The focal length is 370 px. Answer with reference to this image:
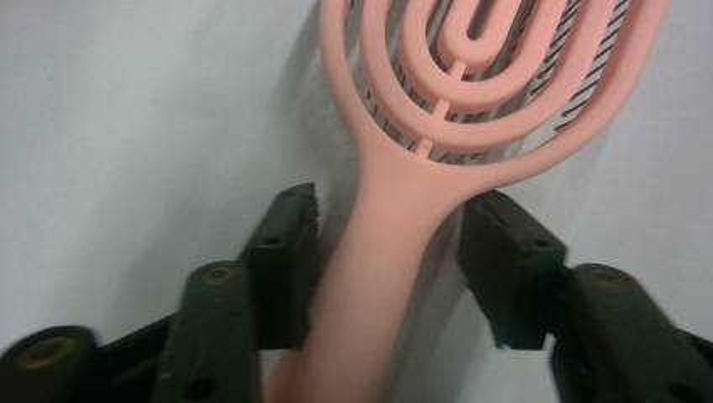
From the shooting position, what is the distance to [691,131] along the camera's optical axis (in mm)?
113

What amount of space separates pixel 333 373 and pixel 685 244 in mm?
111

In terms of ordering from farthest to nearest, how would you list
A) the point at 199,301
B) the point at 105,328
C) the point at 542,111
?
the point at 105,328 > the point at 542,111 > the point at 199,301

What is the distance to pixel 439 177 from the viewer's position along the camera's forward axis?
0.086 meters

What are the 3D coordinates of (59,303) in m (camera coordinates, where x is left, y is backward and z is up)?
(0.089, -0.109, -0.030)

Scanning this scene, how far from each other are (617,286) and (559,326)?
0.041 ft

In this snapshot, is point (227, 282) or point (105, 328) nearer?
point (227, 282)

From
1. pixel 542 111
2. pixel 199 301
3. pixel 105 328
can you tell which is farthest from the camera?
pixel 105 328

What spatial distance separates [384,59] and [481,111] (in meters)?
0.026

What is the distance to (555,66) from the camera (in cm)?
8.4

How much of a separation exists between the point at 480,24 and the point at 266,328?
8.5cm

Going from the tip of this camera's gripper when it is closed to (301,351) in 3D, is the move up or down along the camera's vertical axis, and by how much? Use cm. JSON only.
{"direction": "down", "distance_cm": 2.2}

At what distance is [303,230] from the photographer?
78 mm

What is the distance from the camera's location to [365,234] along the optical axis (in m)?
0.085

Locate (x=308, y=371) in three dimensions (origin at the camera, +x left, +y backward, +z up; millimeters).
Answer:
(10, -74, -34)

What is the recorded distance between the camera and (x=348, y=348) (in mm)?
80

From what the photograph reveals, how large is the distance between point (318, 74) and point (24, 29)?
3.91 inches

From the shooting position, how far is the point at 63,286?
110 mm

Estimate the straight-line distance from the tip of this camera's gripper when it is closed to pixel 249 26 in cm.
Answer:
8.0

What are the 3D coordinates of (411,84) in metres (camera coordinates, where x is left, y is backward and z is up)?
(-0.013, -0.088, 0.028)

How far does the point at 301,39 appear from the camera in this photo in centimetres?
11.9

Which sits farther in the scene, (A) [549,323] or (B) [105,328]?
(B) [105,328]

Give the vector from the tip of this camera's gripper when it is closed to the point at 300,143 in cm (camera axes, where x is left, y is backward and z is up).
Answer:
(2.7, -0.1, 2.6)

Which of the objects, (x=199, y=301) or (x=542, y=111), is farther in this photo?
(x=542, y=111)

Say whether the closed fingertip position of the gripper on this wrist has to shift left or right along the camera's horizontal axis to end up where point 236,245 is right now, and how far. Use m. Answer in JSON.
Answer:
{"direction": "left", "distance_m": 0.046}

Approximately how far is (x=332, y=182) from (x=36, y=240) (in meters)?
0.093

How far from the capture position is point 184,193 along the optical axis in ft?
0.370
